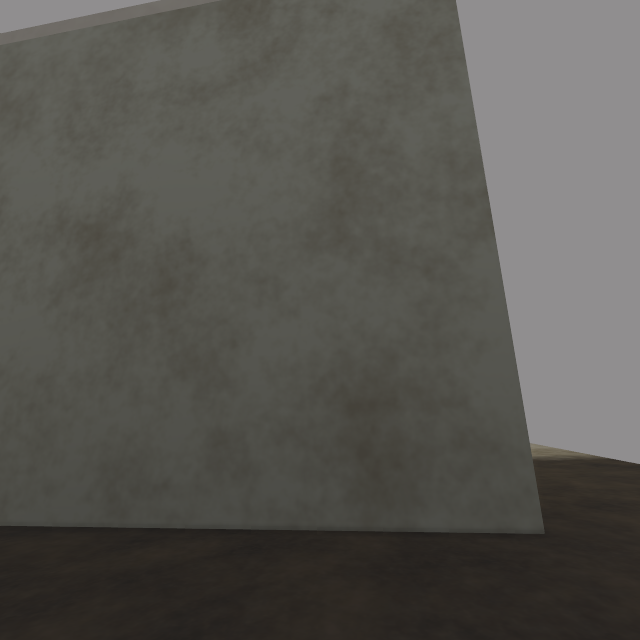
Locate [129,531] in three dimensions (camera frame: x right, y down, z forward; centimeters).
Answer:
(-71.8, 79.7, 137.3)

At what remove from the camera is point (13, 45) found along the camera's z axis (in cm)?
225.8

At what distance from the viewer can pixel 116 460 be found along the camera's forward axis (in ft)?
4.915

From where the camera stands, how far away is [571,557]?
3.316 feet

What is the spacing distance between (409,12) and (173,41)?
1293 mm

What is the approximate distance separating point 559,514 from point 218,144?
221.8 centimetres

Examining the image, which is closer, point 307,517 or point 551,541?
point 551,541

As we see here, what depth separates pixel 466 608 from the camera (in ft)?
2.512

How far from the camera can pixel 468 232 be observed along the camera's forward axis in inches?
59.28

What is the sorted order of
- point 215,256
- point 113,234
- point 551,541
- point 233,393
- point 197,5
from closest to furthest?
point 551,541, point 233,393, point 215,256, point 113,234, point 197,5

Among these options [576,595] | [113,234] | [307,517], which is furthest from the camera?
[113,234]

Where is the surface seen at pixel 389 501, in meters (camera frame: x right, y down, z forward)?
(0.249, 0.649, 1.304)

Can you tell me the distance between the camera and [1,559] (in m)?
1.126

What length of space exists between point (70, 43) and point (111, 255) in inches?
58.74

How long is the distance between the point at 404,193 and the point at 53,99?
2.080m

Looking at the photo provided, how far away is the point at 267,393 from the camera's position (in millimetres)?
1469

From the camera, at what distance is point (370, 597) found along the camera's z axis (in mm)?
824

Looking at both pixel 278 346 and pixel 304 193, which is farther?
pixel 304 193

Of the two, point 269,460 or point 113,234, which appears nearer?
point 269,460

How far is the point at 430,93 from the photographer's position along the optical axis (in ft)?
5.581

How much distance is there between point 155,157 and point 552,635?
223.8cm

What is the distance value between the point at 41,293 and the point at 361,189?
1.605 metres

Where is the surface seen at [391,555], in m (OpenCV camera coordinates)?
(0.209, 0.688, 1.064)
